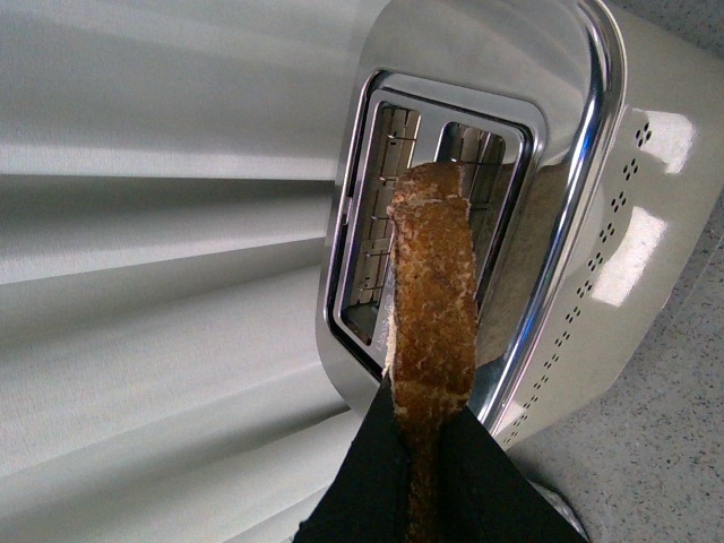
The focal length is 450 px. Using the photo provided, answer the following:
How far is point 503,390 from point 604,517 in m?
0.252

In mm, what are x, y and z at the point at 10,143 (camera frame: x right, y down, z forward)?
(-185, -71, 235)

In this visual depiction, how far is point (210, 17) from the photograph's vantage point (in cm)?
29.5

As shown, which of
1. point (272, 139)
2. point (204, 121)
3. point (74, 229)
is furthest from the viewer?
point (272, 139)

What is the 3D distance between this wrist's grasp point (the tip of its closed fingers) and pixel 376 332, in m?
0.171

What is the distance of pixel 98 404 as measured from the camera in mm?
299

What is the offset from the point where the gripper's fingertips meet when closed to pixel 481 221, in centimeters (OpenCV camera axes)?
(4.3, -4.7, 9.4)

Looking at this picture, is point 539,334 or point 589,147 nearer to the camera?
point 589,147

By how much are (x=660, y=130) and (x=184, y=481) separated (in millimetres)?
445

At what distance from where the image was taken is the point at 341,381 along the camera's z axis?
12.18 inches

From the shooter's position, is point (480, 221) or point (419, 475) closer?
point (419, 475)

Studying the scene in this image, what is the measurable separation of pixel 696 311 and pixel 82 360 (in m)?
0.403

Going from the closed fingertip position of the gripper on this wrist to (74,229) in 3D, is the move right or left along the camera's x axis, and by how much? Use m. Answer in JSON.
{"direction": "left", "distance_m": 0.185}

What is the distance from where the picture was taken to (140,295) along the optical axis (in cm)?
32.4

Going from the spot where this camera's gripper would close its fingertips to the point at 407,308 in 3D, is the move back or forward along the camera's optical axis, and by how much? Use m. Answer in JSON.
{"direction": "back", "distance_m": 0.021}

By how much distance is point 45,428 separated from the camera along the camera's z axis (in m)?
0.286

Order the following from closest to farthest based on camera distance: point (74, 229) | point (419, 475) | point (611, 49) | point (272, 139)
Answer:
point (419, 475) < point (611, 49) < point (74, 229) < point (272, 139)

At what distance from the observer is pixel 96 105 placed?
26.6 centimetres

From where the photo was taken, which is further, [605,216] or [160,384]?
[160,384]

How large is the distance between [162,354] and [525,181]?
0.265 meters

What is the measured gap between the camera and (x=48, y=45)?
0.250 m

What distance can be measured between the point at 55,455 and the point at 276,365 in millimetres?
167

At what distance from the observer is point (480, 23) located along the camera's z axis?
7.29 inches

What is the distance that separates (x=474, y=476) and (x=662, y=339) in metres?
0.310

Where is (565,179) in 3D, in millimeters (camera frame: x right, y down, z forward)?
(74, -36, 165)

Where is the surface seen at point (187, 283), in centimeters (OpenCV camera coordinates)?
(-13.3, 0.5, 34.2)

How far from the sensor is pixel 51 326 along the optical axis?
0.964ft
